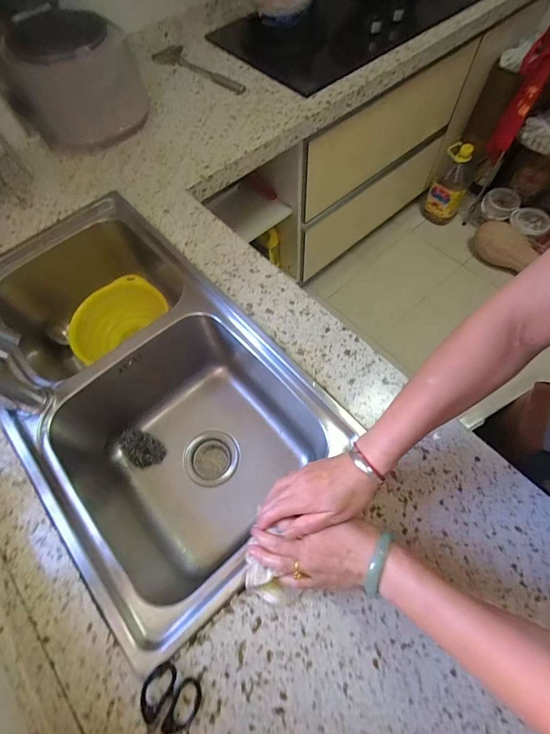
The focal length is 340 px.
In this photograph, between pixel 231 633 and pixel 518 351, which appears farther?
pixel 231 633

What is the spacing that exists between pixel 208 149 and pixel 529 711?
0.982 meters

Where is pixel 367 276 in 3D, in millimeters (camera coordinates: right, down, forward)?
(418, -408, 1554)

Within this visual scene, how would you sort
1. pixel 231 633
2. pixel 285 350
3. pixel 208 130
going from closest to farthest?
pixel 231 633
pixel 285 350
pixel 208 130

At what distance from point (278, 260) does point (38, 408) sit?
1084 millimetres

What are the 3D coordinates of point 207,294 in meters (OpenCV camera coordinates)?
(-0.122, -0.131, 0.619)

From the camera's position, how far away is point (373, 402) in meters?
0.515

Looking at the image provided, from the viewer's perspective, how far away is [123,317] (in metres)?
0.771

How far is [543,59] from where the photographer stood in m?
1.112

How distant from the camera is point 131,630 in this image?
41.0 cm

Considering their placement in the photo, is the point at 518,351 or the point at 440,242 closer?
the point at 518,351

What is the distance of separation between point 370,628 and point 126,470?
1.636ft

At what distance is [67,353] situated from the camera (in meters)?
0.771

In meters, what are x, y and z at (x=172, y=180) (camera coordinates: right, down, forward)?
(-0.223, -0.404, 0.743)

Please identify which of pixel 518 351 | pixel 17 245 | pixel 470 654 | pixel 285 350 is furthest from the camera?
pixel 17 245

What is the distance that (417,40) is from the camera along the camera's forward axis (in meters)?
0.928

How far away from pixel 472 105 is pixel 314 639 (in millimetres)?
1863

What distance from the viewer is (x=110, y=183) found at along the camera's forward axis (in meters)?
0.753

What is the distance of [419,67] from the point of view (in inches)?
38.58

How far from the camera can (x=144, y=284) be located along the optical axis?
2.509 ft

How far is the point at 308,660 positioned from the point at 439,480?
26.8 cm

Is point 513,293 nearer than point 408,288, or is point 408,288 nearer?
point 513,293

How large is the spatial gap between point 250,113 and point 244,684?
3.516ft
